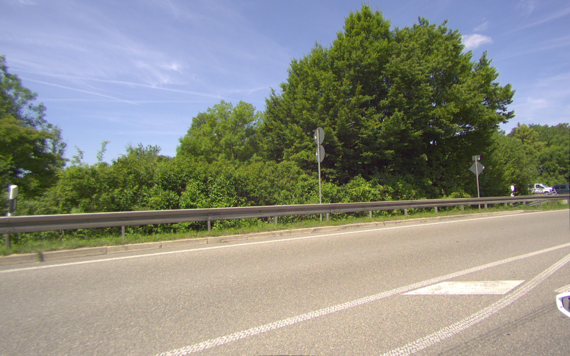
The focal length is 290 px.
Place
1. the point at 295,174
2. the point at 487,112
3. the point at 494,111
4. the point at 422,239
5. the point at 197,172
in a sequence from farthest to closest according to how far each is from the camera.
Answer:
the point at 494,111 → the point at 487,112 → the point at 295,174 → the point at 197,172 → the point at 422,239

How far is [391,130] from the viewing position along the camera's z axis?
14.6 meters

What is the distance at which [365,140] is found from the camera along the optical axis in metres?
15.4

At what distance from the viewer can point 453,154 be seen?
58.0 ft

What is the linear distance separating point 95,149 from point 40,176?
1.58 metres

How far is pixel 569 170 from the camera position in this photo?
61413mm

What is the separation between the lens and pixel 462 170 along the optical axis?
18083 millimetres

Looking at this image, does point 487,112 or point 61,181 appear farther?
point 487,112

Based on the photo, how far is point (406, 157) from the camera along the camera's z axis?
52.3 feet

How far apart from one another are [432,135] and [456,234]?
10960 millimetres

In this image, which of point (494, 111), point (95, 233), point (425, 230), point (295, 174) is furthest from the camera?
point (494, 111)

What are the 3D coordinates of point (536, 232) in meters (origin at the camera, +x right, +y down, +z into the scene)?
(7.41, 1.50, 8.69)

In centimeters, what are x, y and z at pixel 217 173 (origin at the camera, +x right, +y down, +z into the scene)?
(-266, -25, 1107)

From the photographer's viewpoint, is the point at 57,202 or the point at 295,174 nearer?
the point at 57,202

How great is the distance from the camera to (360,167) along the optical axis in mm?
15948

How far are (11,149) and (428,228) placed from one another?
12.5 m

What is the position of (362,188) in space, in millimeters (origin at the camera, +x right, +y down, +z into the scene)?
(3461, 365, 13523)

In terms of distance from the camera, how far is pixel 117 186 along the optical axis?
8879 mm

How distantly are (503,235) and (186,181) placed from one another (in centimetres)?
985

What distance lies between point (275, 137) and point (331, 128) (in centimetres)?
298

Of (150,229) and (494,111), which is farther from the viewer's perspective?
(494,111)

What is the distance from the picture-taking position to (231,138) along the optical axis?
25.3 m

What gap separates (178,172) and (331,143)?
673cm
